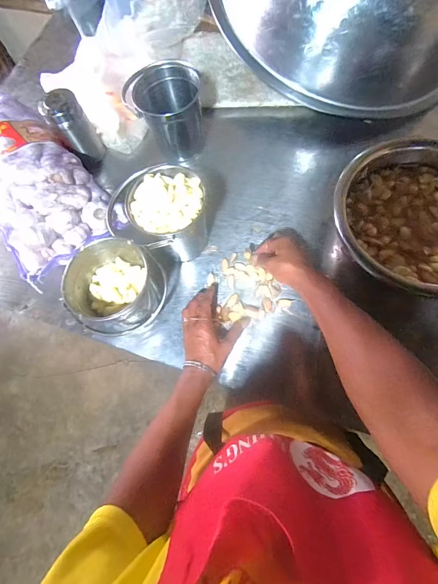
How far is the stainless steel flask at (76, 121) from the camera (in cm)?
65.5
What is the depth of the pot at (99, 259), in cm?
52.9
